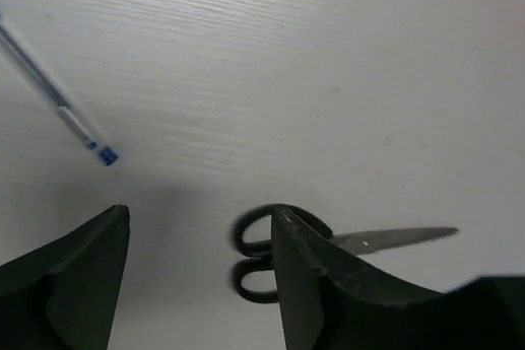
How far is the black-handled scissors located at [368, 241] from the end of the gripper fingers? Roughly 152 millimetres
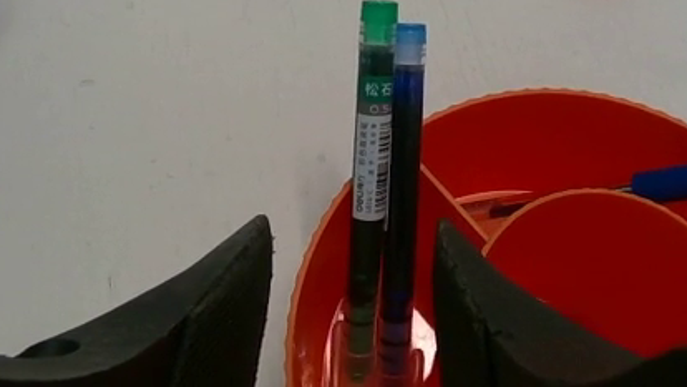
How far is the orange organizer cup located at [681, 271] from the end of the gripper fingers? Roughly 80 millimetres
